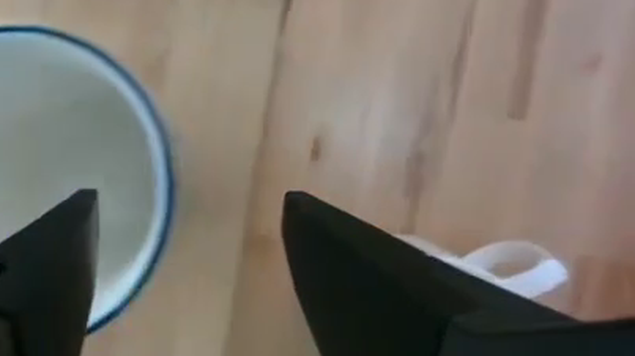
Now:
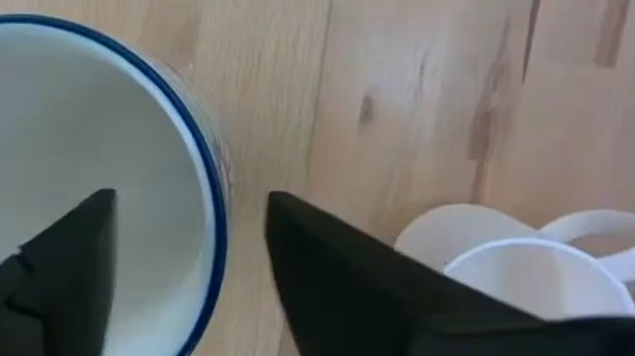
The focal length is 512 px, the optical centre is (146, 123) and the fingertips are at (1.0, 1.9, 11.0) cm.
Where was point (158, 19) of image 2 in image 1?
[134, 52]
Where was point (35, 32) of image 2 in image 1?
[38, 43]
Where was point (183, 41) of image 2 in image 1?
[156, 71]
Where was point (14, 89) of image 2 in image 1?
[16, 89]
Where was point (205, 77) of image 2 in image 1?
[172, 102]
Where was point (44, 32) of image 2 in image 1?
[45, 44]
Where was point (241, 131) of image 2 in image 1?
[197, 150]
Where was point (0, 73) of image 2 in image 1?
[7, 74]
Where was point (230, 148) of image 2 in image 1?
[187, 166]
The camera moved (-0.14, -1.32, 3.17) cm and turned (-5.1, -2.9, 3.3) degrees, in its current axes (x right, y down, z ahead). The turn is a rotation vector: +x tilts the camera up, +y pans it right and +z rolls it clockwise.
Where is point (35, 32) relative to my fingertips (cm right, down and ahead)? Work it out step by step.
Match in image 1: (38, 43)
Lens distortion: small
With the camera's turn undone = (38, 43) rotated by (5.1, 2.9, -3.3) degrees = (57, 2)
Parallax in y = 2 − 32 = -30 px
Pixels from centre = 2 − 123 = -121 px
Depth = (focal length × move down − pixels from centre × move ahead) ÷ parallax = (512 × (-1.32) − (-121) × 3.17) ÷ (-30) = (-675.84 − (-383.57)) ÷ (-30) = -292.27 ÷ (-30) = 9.7 cm
Right of the camera = (x − centre x) × depth ÷ focal length = (35 − 146) × 9.7 ÷ 512 = -2.1 cm
Down from the camera = (y − centre y) × depth ÷ focal length = (32 − 123) × 9.7 ÷ 512 = -1.7 cm
From the fingertips = (right, down, depth) − fingertips = (-2.1, -1.7, 9.7) − (1.0, 1.9, 11.0) = (-3.1, -3.6, -1.3) cm
Between the fingers? no
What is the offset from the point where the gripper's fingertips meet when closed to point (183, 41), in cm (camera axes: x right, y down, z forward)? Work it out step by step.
Match in image 1: (156, 71)
Lens distortion: small
With the camera's turn undone = (156, 71) rotated by (5.1, 2.9, -3.3) degrees = (178, 23)
Parallax in y = 23 − 41 = -18 px
Pixels from centre = 23 − 123 = -100 px
Depth = (focal length × move down − pixels from centre × move ahead) ÷ parallax = (512 × (-1.32) − (-100) × 3.17) ÷ (-18) = (-675.84 − (-317)) ÷ (-18) = -358.84 ÷ (-18) = 19.9 cm
Right of the camera = (x − centre x) × depth ÷ focal length = (183 − 146) × 19.9 ÷ 512 = 1.4 cm
Down from the camera = (y − centre y) × depth ÷ focal length = (41 − 123) × 19.9 ÷ 512 = -3.2 cm
From the fingertips = (right, down, depth) − fingertips = (1.4, -3.2, 19.9) − (1.0, 1.9, 11.0) = (0.4, -5.1, 8.9) cm
Between the fingers? no
